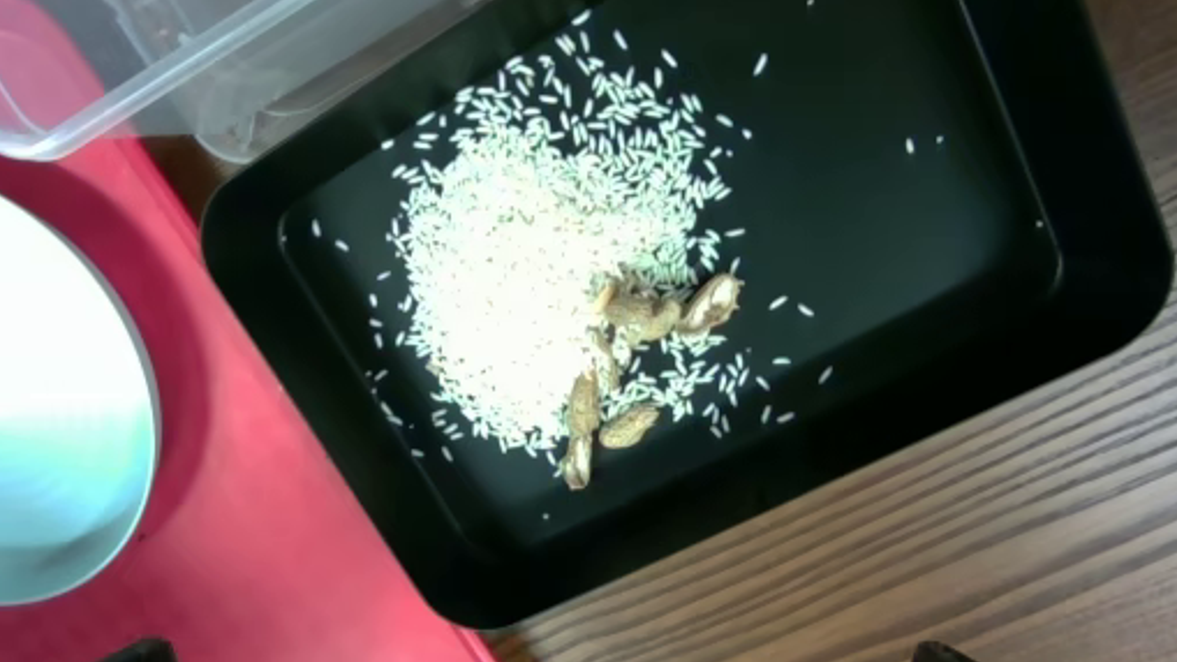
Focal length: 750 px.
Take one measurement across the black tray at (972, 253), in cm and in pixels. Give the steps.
Actual span ≈ 27.5 cm
Edges: (298, 405), (1093, 41)
Span in pixels = √((1093 − 298)² + (405 − 41)²) = 874 px
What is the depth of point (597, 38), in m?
0.256
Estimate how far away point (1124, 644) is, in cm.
30.4
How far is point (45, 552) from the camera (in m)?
0.336
